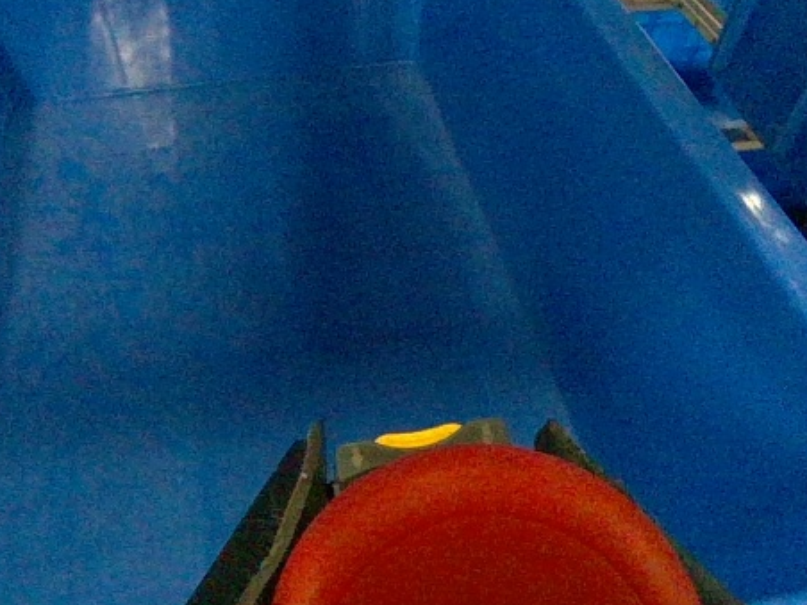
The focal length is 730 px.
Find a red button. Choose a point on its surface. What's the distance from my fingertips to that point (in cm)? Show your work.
Where the fingertips would meet: pixel (428, 466), depth ≈ 10.0 cm
Red button: pixel (491, 593), depth ≈ 6.2 cm
Ahead = object depth - fingertip depth = 6.2 - 10.0 = -3.8 cm
Right of the fingertips ≈ 0.2 cm
Down from the fingertips ≈ 0.2 cm
Total distance = √(ahead² + right² + down²) = √((-3.8)² + 0.2² + 0.2²) = 3.8 cm
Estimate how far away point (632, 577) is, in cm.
6.6
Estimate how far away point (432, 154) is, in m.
0.50
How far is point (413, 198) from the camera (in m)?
0.48
